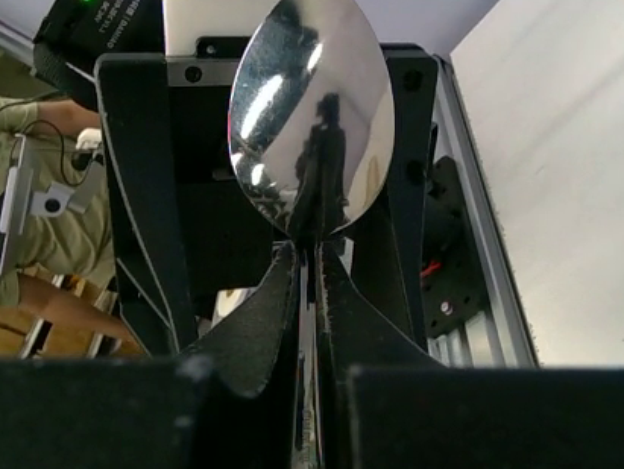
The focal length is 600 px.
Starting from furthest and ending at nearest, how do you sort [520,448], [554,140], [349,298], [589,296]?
1. [554,140]
2. [589,296]
3. [349,298]
4. [520,448]

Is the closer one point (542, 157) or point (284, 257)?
point (284, 257)

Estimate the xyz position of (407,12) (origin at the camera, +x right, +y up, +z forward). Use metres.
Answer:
(0.122, 0.283, 0.736)

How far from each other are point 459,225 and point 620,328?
196 mm

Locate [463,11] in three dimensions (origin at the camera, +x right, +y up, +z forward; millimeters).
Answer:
(194, 284, 733)

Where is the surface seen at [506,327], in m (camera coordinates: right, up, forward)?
(0.149, -0.070, 0.460)

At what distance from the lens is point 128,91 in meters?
0.185

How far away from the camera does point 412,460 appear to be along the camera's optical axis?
31mm

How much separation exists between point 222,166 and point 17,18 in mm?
687

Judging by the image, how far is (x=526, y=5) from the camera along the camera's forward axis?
0.629 m

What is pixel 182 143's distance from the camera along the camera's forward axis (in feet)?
0.672

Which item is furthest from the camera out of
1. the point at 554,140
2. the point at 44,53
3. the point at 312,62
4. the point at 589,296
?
the point at 554,140

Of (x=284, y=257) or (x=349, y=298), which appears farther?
(x=284, y=257)

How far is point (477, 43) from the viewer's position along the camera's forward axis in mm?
688

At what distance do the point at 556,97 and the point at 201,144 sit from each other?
41.6 cm

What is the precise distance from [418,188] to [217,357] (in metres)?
0.145

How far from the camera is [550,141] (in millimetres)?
502

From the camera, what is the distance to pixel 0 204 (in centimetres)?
73.7

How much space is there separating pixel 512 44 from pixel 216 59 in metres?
0.510

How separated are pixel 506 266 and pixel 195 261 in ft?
1.131

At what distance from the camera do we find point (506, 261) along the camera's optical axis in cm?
50.5

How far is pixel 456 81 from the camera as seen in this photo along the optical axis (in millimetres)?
698

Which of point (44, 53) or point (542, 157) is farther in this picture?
point (542, 157)
